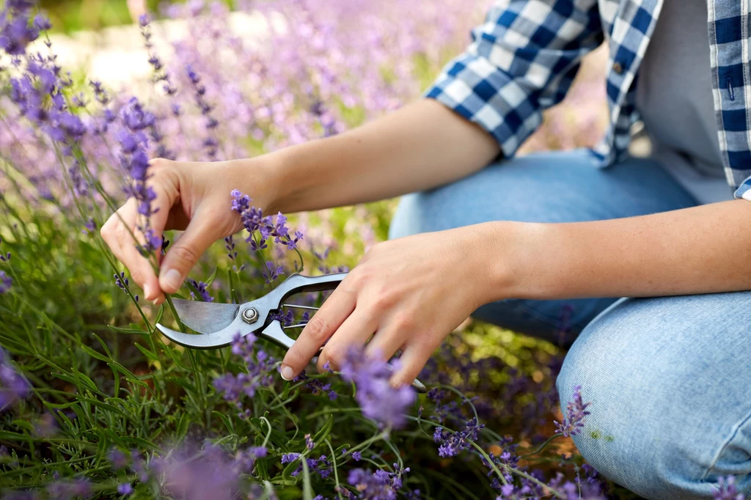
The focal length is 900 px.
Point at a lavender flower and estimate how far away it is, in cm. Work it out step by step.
Position in the image: (138, 168)
Endpoints: (130, 99), (149, 254)
Apparent span = √((149 − 130)² + (254 − 99)²) = 156 px
Actual span ≈ 9.7 cm
Distance from the camera = focal length × actual span / apparent span = 900 × 9.7 / 156 = 56.0 cm
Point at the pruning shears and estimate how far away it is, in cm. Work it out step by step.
Position in the image: (251, 317)
Endpoints: (156, 326), (417, 380)
Apparent span = √((417 − 156)² + (380 − 326)²) = 267 px
Actual span ≈ 19.3 cm
Distance from the camera = focal length × actual span / apparent span = 900 × 19.3 / 267 = 65.1 cm
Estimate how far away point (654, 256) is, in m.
0.655
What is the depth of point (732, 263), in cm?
64.8
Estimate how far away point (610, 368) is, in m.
0.661
